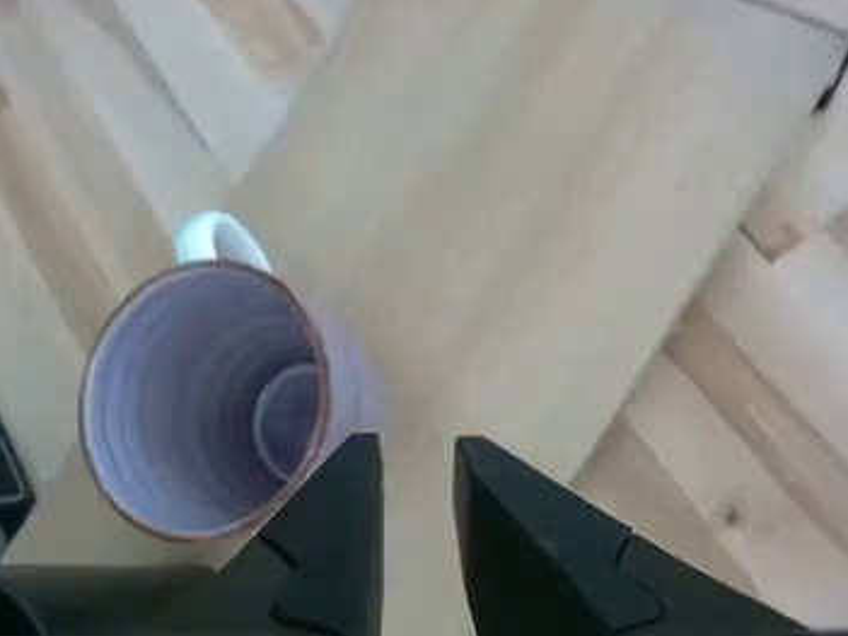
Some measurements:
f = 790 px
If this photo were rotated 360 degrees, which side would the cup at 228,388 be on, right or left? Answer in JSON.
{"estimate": "left"}

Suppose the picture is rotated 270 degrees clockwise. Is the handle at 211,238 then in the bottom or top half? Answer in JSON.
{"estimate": "bottom"}

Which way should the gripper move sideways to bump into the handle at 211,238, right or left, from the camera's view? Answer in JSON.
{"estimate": "left"}

